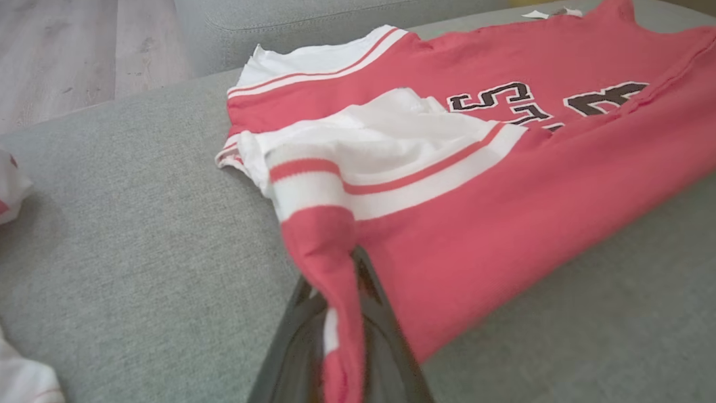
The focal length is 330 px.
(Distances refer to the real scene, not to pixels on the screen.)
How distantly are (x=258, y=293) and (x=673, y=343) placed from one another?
174 millimetres

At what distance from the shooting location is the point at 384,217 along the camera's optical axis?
0.468ft

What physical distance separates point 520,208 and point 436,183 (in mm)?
38

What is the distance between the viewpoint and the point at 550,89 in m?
0.243

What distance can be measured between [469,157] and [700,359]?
127 mm

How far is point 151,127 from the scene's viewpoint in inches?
8.93

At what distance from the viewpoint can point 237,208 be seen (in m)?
0.170

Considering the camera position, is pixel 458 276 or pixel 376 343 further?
pixel 458 276

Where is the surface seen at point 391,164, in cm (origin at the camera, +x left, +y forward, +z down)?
(-1.6, 16.4, -1.8)

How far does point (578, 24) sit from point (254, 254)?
1.242 feet

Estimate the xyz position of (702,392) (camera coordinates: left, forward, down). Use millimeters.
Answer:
(-135, 122, 74)

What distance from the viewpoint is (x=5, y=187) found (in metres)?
0.147

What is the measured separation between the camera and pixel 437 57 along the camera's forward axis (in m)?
0.268

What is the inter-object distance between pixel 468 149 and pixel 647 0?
0.525 meters

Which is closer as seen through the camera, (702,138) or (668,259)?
(668,259)

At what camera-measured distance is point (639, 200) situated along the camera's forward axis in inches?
6.03

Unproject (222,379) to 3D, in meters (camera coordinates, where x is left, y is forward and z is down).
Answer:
(0.051, 0.115, 0.067)

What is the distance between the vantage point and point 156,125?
22.9 cm

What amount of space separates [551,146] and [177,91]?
0.270m

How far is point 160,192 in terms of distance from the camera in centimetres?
17.8

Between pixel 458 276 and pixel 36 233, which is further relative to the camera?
pixel 36 233

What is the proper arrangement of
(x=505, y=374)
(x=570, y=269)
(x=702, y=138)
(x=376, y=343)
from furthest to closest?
(x=702, y=138), (x=570, y=269), (x=505, y=374), (x=376, y=343)

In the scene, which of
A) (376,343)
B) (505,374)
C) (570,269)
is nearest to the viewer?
(376,343)
